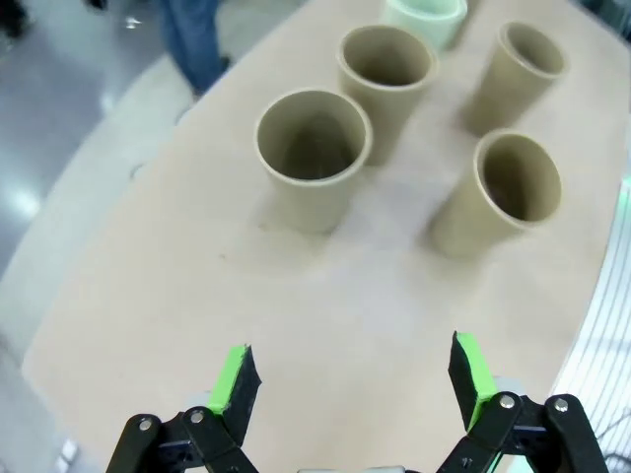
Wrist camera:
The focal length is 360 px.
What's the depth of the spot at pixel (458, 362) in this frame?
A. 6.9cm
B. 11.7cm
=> B.
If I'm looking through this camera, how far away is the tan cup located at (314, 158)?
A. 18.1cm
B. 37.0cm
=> B.
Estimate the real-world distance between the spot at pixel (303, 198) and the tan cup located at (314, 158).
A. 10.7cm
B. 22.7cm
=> A.
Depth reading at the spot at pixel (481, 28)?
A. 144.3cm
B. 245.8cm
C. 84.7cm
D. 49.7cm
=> D.
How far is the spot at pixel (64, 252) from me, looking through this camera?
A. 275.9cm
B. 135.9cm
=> B.
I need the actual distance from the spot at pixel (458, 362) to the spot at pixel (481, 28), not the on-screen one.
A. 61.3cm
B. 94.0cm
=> A.
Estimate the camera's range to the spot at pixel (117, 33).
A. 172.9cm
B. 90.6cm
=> A.
